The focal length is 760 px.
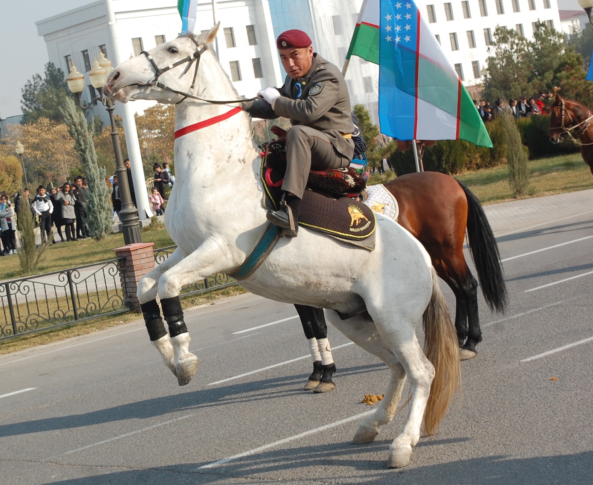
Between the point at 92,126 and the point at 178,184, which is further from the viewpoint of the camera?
the point at 92,126

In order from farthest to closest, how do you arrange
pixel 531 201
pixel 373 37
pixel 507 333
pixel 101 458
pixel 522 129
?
pixel 522 129, pixel 531 201, pixel 373 37, pixel 507 333, pixel 101 458

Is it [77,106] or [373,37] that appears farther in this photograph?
[77,106]

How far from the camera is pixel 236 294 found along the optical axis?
53.2 ft

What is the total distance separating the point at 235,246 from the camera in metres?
4.82

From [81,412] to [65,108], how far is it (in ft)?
85.9

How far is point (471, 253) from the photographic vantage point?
8.05 m

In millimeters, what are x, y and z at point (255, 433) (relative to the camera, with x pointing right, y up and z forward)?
(-337, -1564, 6276)

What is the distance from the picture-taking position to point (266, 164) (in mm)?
5106

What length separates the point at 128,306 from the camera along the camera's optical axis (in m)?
15.7

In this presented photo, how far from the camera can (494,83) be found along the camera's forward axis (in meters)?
66.8

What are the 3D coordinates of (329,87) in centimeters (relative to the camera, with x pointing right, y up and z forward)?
(22, 103, 501)

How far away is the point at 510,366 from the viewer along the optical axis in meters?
6.97

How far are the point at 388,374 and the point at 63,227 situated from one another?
33492 millimetres

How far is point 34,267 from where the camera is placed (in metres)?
22.8

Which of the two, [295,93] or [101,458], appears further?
[101,458]

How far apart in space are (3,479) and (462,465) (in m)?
3.62

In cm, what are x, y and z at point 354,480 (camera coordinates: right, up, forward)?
(36, -151, 485)

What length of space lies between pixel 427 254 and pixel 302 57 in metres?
1.64

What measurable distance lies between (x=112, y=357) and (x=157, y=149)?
59.3m

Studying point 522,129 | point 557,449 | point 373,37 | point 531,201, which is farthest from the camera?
point 522,129

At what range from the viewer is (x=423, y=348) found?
747 centimetres

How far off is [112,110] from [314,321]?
9.31m
